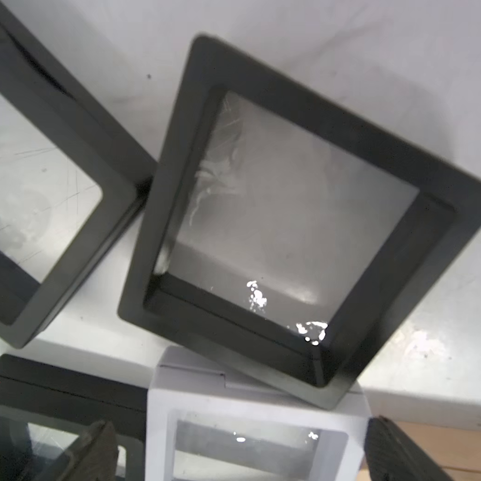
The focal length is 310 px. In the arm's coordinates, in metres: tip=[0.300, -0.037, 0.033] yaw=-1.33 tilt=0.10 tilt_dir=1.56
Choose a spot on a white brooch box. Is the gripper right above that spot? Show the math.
White brooch box: pixel (253, 457)
Going straight down, the gripper lands at: (236, 375)
Offset right in the image ~ 0.006 m
Offset up in the image ~ -0.037 m
Image right, in the arm's axes = (cos(yaw), sin(yaw)) = (cos(-1.33), sin(-1.33)) = (0.238, -0.971)
Image up, in the arm's axes = (-sin(yaw), cos(yaw)) = (0.971, 0.238)
Move = offset right * image right + offset up * image up = 0.006 * (0.238, -0.971) + (-0.037) * (0.971, 0.238) = (-0.034, -0.015) m
Target = tip + move = (0.300, -0.037) + (-0.034, -0.015) = (0.266, -0.052) m
Length of the move = sqrt((-0.034)**2 + (-0.015)**2) = 0.037 m
Lined up (within 0.02 m)? 0.037 >= 0.02, so no
